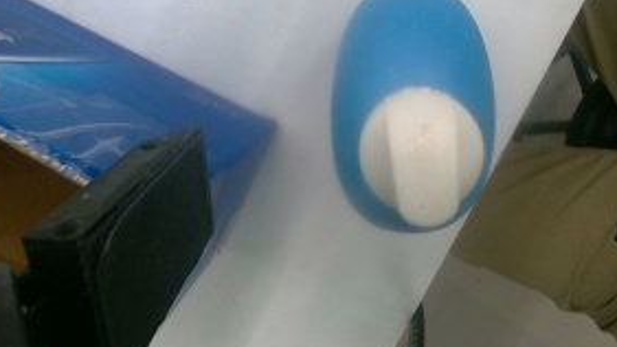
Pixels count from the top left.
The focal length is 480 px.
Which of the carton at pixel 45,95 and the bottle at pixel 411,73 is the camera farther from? The carton.
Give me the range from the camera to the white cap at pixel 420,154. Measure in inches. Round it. 5 in.
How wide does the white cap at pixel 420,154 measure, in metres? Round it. 0.03 m.
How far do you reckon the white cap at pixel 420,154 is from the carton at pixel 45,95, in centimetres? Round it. 15 cm.
